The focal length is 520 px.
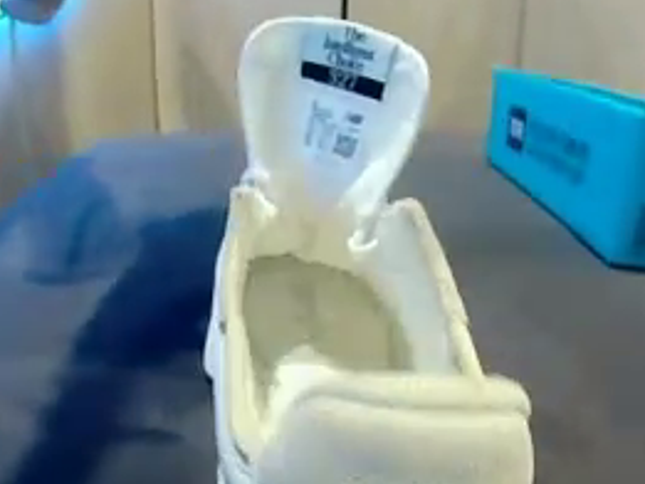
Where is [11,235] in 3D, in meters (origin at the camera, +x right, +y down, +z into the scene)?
(-0.328, -0.024, 0.486)

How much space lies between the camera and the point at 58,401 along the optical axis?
0.800ft

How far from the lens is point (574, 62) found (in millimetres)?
1693

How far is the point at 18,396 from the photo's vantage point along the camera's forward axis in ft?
0.810

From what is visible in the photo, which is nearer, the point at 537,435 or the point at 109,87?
the point at 537,435

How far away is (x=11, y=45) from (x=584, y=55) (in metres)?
2.117

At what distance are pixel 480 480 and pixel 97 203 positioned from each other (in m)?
0.568

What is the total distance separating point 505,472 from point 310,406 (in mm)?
33

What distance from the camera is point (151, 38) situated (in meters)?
1.854

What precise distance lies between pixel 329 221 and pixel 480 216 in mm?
333

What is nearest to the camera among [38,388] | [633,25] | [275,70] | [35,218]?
[275,70]

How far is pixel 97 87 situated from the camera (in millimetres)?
1874

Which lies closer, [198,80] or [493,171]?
[493,171]

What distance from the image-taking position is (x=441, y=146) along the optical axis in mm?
807

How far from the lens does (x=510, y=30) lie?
1.705 m

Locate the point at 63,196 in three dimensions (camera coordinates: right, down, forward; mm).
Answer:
(-321, -72, 598)

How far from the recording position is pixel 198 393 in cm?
25.2

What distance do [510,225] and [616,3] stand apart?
165.0 cm

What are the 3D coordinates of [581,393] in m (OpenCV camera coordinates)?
(0.144, 0.077, 0.253)

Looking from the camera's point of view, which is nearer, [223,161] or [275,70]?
[275,70]

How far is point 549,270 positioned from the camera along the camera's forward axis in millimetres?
397

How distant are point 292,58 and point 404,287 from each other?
0.334 feet

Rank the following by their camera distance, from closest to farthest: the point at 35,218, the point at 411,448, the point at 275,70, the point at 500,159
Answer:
the point at 411,448
the point at 275,70
the point at 35,218
the point at 500,159
